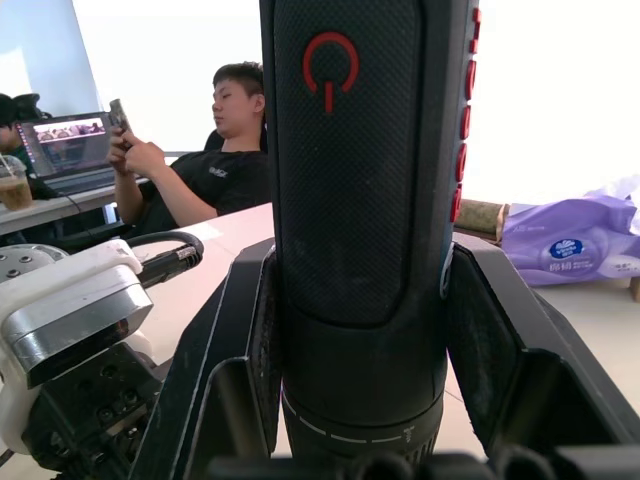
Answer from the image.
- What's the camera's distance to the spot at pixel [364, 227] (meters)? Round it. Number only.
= 0.07
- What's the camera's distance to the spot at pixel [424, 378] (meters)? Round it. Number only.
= 0.08
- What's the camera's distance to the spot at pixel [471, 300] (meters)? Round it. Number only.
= 0.07
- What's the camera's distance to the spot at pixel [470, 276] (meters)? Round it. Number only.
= 0.07
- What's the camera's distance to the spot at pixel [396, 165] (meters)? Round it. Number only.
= 0.06
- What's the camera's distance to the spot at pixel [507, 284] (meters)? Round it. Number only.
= 0.07
